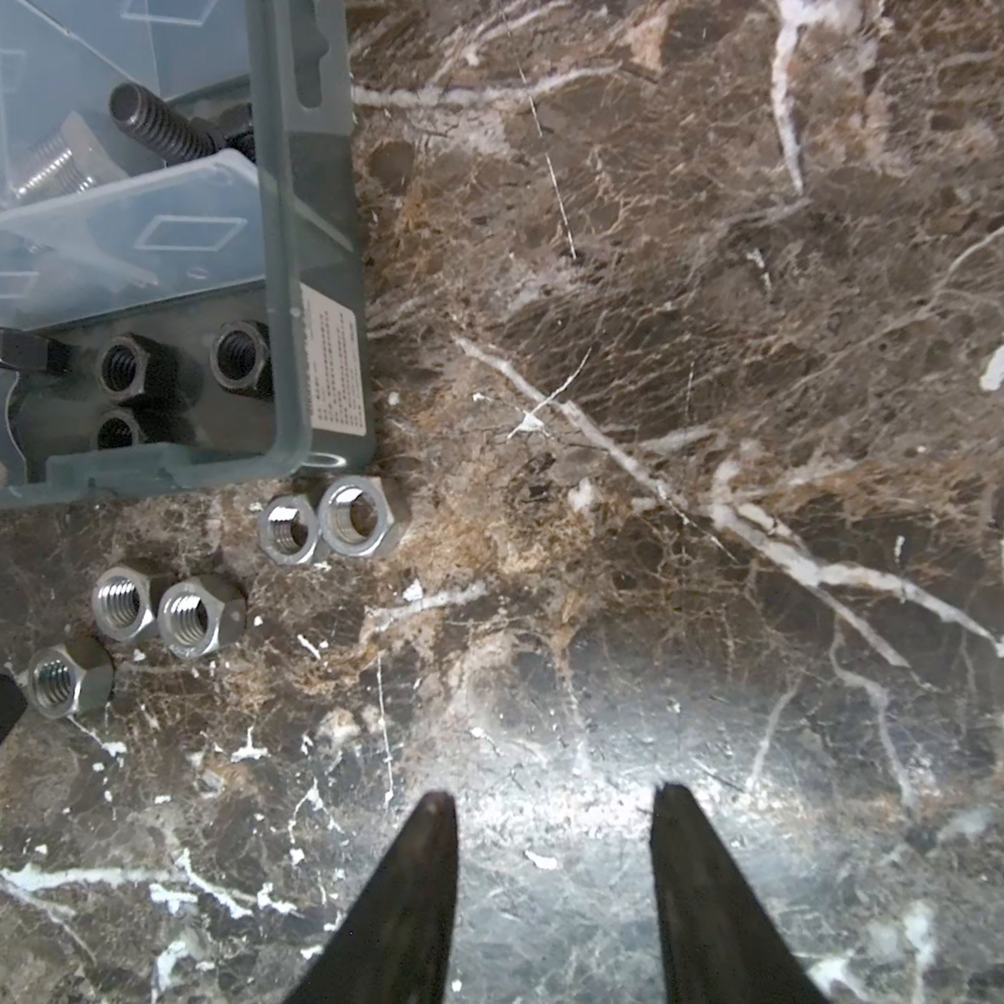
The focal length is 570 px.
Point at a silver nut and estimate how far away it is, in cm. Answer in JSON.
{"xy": [202, 604], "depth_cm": 18.3}
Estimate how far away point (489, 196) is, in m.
0.175
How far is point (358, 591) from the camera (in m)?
0.185
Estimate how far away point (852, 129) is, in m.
0.153
